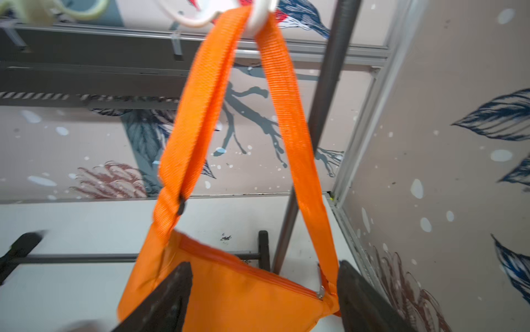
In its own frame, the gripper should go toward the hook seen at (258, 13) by 0 cm to the left and 11 cm up.
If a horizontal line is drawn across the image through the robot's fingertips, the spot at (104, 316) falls below it.
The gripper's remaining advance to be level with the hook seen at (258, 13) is 7 cm.
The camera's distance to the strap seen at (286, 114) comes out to 14 cm.
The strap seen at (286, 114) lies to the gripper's right.
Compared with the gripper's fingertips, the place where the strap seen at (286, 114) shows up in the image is higher.
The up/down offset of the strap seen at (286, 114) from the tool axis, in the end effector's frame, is 6 cm up.
